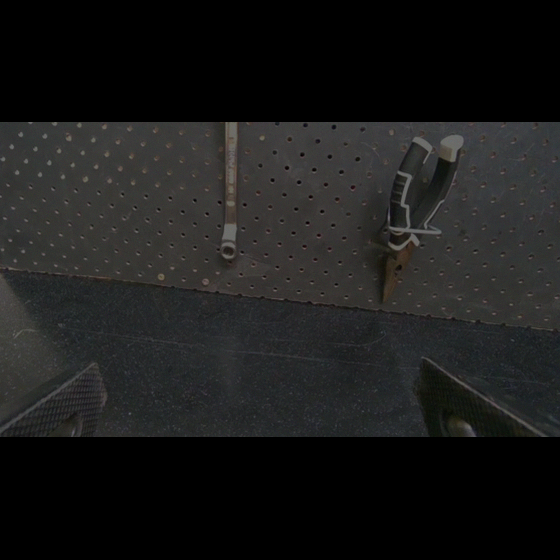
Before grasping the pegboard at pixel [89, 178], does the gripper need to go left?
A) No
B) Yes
B
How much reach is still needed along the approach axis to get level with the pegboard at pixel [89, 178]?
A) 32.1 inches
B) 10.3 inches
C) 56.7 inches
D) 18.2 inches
B
